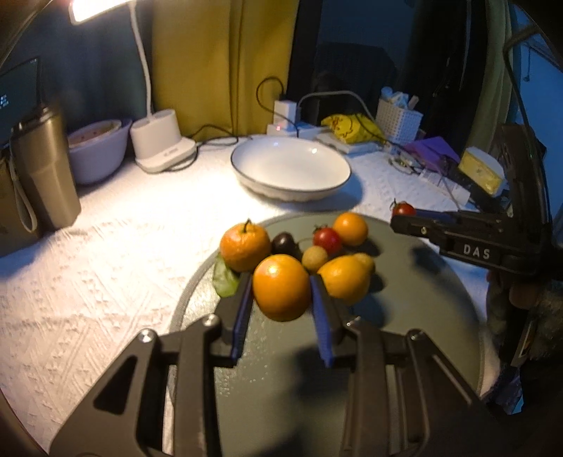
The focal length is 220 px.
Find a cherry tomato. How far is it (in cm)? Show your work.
Position in the image: (327, 239)
Edge pixels: (316, 230), (340, 253)
Apparent span = √((340 - 316)² + (253 - 230)²) = 33 px
Real span ≈ 3.2 cm
Depth = focal length × real span / apparent span = 220 × 3.2 / 33 = 21.3 cm
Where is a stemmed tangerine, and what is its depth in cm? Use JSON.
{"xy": [245, 246], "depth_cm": 16.8}
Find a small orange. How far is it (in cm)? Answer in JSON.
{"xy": [282, 288], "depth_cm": 10.2}
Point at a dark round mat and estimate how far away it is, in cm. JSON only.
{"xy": [422, 309], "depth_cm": 16.9}
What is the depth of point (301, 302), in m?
0.104
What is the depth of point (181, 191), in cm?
27.1
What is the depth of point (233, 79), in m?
0.338
